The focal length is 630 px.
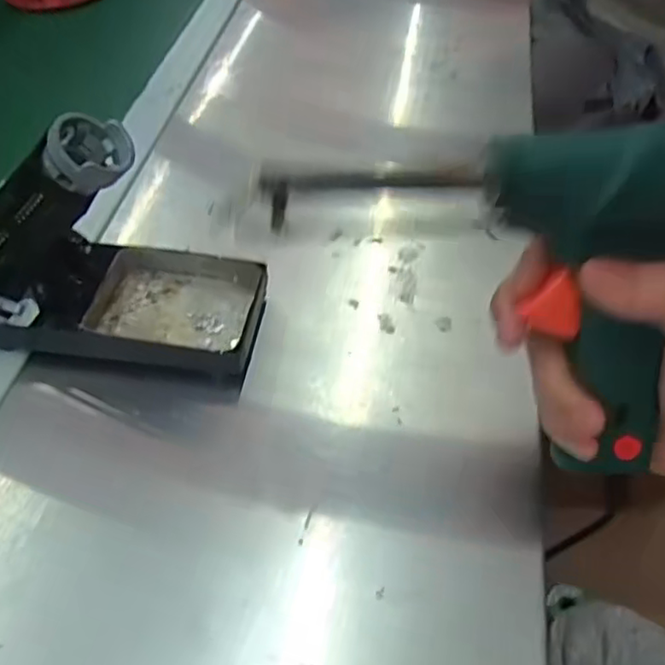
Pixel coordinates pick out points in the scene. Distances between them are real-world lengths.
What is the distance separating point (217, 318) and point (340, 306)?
3.02 inches

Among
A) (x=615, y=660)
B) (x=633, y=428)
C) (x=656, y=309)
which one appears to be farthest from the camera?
(x=615, y=660)

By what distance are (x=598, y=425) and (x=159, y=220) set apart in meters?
0.33

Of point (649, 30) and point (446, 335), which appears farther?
point (649, 30)

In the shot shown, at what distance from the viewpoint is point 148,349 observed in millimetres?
346

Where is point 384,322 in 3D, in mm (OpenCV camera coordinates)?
(32, -6, 387)

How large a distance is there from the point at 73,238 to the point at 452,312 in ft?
0.78

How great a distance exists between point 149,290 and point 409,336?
0.16 metres

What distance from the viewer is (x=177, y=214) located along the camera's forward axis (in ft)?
1.48

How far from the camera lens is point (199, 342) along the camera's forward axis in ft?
1.19

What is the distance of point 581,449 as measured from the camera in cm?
26.3

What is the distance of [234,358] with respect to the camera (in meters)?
0.34

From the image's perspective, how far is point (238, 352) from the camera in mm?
346

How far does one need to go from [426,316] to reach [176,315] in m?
0.15

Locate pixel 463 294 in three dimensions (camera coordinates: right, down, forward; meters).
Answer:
(0.083, -0.024, 0.400)

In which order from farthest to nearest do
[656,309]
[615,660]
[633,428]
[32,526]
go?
[615,660]
[32,526]
[633,428]
[656,309]

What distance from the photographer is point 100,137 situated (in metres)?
0.31

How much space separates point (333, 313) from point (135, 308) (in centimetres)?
12.1

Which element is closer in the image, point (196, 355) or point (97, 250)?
point (196, 355)

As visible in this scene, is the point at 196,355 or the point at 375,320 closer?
the point at 196,355

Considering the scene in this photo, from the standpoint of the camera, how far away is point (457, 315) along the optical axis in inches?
15.48

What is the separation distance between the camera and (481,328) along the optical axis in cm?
38.5

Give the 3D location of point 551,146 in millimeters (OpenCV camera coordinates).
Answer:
(77, -66, 228)
